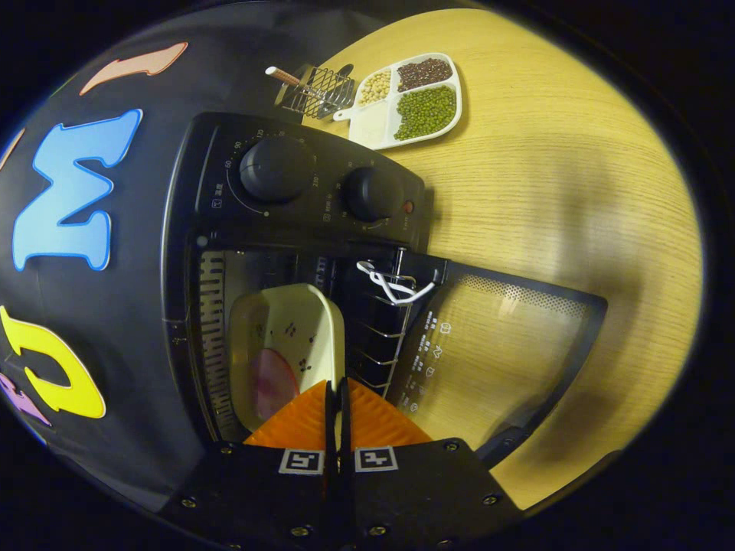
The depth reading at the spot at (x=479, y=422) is 15 cm.
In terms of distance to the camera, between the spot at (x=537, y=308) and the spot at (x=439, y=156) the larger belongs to the spot at (x=439, y=156).
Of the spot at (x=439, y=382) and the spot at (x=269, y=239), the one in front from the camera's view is the spot at (x=269, y=239).
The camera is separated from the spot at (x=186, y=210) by 8 cm.
